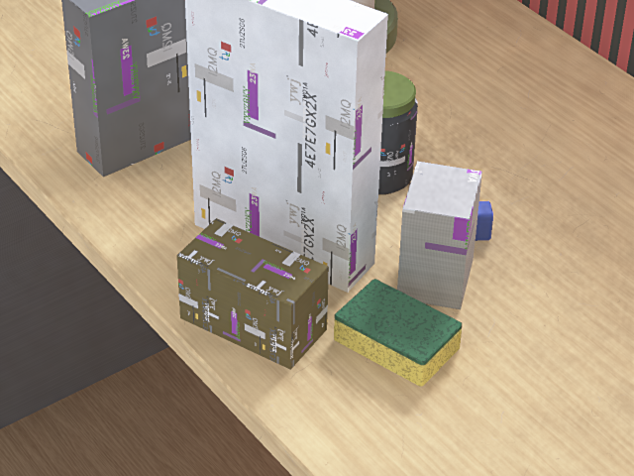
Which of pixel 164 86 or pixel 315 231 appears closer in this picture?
pixel 315 231

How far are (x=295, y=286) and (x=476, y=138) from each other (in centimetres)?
40.9

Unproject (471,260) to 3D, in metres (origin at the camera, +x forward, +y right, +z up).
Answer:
(1.646, 0.157, -0.023)

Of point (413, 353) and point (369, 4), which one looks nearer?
point (413, 353)

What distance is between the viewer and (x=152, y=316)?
1.621 meters

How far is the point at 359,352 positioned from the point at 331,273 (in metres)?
0.104

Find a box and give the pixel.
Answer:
[289,124]

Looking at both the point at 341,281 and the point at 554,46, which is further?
the point at 554,46

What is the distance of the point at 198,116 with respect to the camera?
5.282ft

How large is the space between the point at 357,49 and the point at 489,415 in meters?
0.364

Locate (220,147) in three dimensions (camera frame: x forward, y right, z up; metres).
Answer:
(1.618, -0.097, 0.091)

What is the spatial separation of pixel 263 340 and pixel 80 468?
989mm

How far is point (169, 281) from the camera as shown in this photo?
1.643 meters

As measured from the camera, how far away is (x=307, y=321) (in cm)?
154.2

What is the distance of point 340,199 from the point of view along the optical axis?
5.127 feet

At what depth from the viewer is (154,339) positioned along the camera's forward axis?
8.597 feet

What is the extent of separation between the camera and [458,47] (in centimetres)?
197.2

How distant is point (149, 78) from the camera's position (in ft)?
5.678
